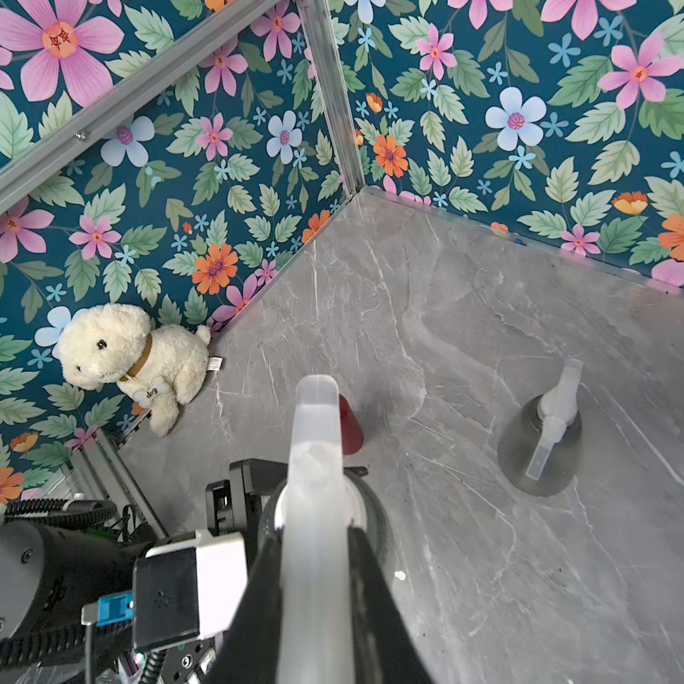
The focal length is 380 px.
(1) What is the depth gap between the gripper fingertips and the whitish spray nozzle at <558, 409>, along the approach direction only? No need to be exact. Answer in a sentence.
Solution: The forward distance from the fingertips along the approach axis to the whitish spray nozzle at <558, 409> is 8 in.
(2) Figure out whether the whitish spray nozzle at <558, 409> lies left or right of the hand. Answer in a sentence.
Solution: In this image, the whitish spray nozzle at <558, 409> sits on the gripper's right.
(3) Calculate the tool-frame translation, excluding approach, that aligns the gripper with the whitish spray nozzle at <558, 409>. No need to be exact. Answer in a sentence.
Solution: The in-plane displacement from the gripper axis to the whitish spray nozzle at <558, 409> amounts to 9 in to the right and 5 in down.
